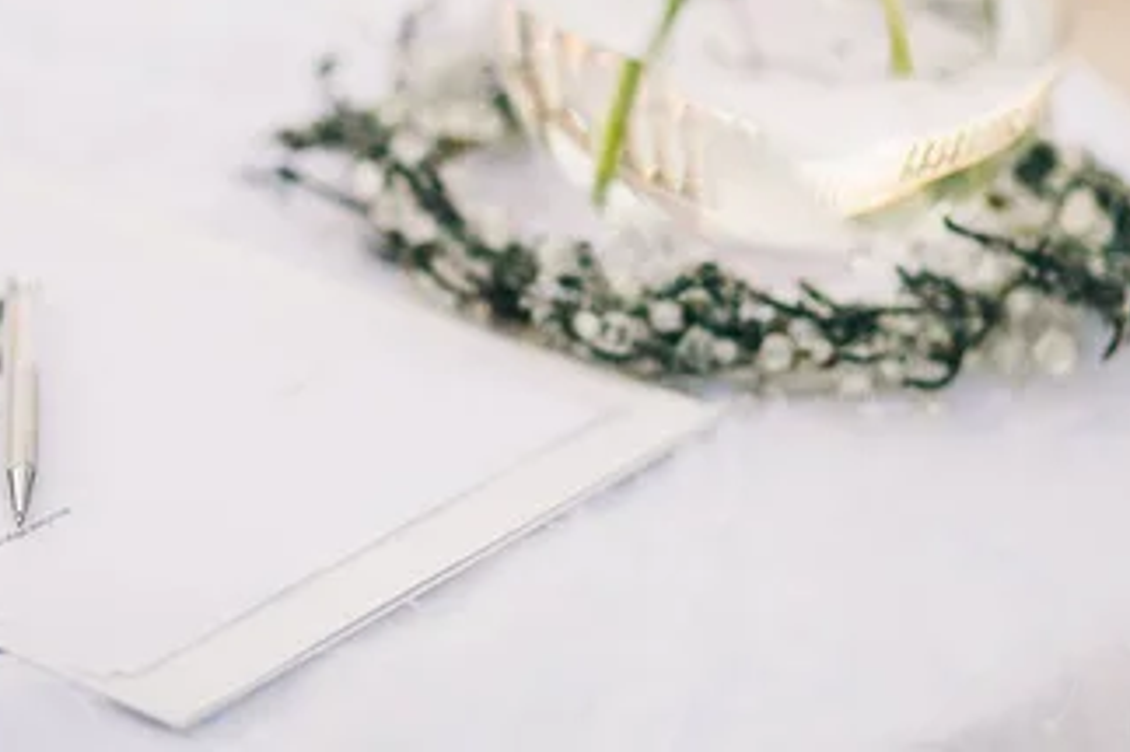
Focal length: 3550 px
I'm checking: the round glass vase at (788,1) further than 2 m from the camera? Reply YES or NO. NO
What's the depth to the silver pen? Seen from the camera, the silver pen lies at a depth of 0.832 m.
I'm wondering how far the round glass vase at (788,1) is from the silver pen at (19,393). The distance separating the silver pen at (19,393) and the round glass vase at (788,1) is roughly 0.231 m.
Is the separation between point (904,253) and the camera under 1.7 m? Reply YES or NO. YES
